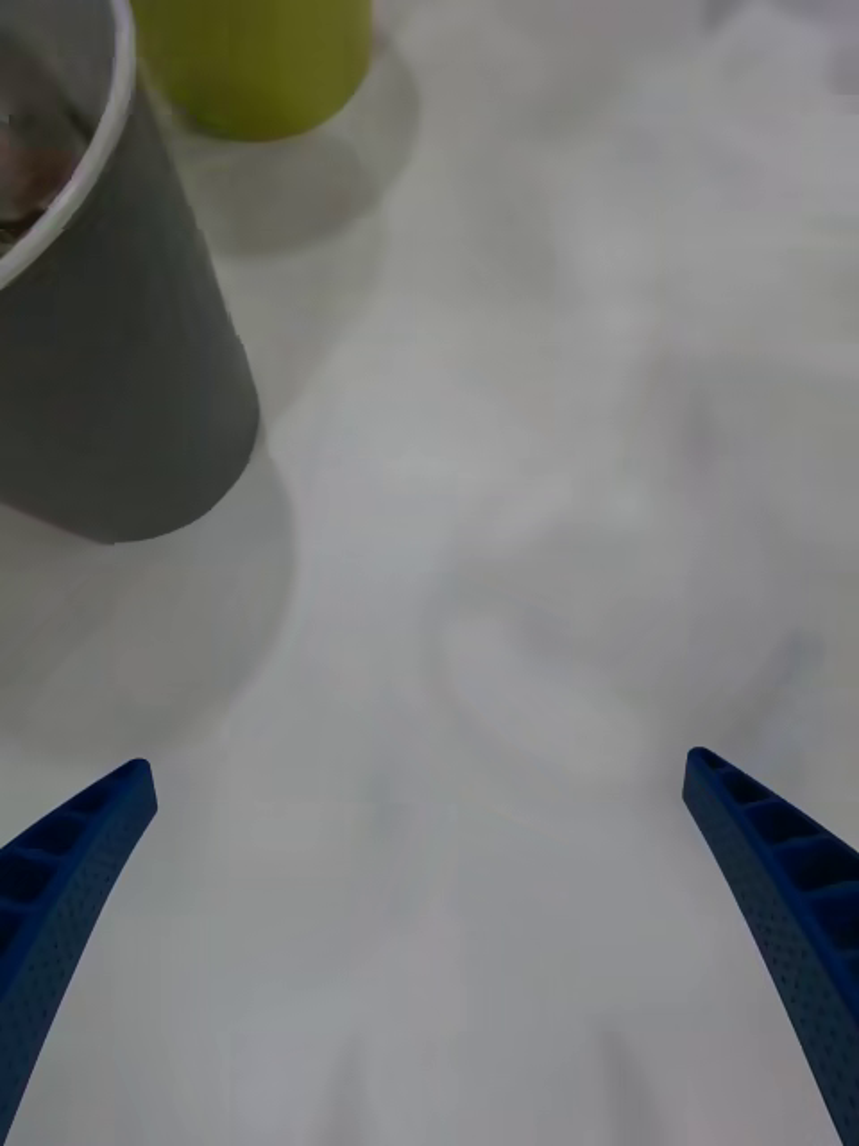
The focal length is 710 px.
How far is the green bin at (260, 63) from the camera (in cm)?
47.6
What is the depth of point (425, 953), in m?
0.351
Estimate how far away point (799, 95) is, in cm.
47.0
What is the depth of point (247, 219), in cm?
47.0
